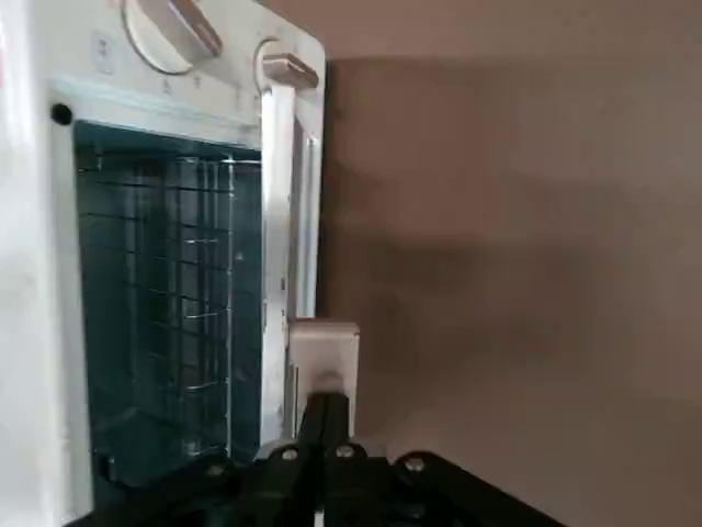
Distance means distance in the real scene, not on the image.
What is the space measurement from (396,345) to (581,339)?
11.8 centimetres

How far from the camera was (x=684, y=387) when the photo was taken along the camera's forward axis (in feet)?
0.738

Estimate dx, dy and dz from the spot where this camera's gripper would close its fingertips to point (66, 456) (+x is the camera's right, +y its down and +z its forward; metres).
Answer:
(-0.100, 0.017, 0.004)

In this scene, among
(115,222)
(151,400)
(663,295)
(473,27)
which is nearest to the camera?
(663,295)

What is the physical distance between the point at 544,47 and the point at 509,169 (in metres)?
0.069

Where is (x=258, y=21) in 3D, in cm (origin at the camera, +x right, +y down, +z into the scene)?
(-4.9, -12.8, 22.1)

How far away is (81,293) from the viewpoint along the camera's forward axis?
157 mm

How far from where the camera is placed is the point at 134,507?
8.8 centimetres

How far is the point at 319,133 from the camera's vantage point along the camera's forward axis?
0.286 m

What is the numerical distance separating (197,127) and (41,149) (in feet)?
0.230

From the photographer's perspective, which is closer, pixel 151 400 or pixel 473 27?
pixel 473 27

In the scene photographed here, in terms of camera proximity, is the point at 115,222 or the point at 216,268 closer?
the point at 216,268

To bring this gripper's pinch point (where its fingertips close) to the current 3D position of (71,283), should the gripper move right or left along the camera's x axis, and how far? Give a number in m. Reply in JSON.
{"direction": "left", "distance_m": 0.094}

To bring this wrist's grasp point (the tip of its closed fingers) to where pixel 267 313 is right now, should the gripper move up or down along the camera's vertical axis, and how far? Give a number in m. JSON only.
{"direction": "up", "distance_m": 0.030}

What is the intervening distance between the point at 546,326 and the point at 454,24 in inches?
7.62

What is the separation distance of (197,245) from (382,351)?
0.532ft

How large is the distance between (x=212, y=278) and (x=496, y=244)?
0.208 meters

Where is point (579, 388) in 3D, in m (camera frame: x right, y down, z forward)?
(0.135, 0.073, 0.250)

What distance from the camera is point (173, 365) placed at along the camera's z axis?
36.0 cm

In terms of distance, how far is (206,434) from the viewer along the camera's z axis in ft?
1.157

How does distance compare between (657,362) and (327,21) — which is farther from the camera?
(327,21)

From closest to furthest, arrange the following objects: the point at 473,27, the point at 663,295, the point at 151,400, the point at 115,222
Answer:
the point at 663,295
the point at 473,27
the point at 115,222
the point at 151,400

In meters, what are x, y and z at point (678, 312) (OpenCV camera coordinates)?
(0.172, 0.025, 0.223)

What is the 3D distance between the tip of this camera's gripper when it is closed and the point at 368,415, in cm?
17.7

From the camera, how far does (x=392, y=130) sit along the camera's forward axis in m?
0.288

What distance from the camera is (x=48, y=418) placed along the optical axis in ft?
0.515

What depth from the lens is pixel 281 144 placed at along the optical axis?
204 millimetres
